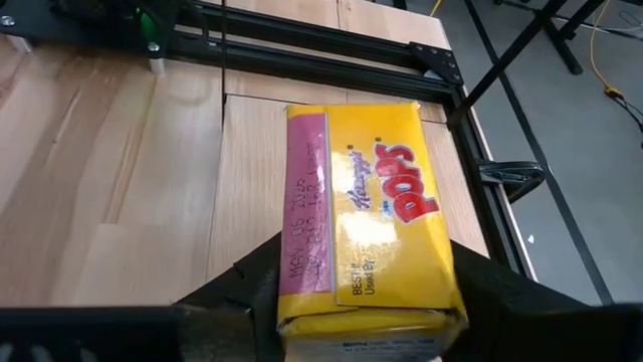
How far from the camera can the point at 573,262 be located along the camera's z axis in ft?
4.78

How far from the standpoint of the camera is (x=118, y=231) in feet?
0.72

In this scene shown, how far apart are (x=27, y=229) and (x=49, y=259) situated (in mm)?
27

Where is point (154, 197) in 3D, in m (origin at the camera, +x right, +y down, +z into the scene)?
(-0.128, 0.012, 0.238)

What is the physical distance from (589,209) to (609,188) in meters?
0.26

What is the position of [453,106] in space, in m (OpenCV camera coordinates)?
(0.138, -0.082, 0.352)

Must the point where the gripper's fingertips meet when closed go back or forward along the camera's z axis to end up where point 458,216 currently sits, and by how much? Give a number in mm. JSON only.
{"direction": "forward", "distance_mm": 133}

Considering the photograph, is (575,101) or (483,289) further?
(575,101)

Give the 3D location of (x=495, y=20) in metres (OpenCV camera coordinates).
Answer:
(1.274, -1.217, 2.430)

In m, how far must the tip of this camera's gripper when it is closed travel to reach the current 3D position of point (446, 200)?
0.16

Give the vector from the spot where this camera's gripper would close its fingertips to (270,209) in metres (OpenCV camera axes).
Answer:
(-0.047, -0.001, 0.098)

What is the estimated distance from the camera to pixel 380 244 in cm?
7.5

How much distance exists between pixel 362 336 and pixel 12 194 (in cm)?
26.3

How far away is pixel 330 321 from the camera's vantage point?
0.222 feet

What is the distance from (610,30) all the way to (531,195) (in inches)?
91.80

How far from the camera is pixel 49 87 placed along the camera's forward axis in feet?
0.86

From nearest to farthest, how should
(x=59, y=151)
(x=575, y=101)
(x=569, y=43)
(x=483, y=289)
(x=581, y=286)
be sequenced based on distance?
(x=483, y=289) → (x=59, y=151) → (x=581, y=286) → (x=575, y=101) → (x=569, y=43)

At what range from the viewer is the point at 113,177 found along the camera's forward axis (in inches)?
9.37

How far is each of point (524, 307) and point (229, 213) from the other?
0.563 feet

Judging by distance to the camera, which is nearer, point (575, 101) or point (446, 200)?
point (446, 200)

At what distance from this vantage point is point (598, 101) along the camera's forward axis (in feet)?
7.25

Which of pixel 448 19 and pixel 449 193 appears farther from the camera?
pixel 448 19

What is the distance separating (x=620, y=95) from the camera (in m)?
2.32

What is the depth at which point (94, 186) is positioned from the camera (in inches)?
9.10

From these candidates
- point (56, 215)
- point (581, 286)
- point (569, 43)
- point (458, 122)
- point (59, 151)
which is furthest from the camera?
point (569, 43)

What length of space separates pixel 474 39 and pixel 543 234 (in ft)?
4.61

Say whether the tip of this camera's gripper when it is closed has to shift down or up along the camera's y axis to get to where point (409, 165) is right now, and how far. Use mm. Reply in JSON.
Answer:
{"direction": "up", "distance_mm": 23}
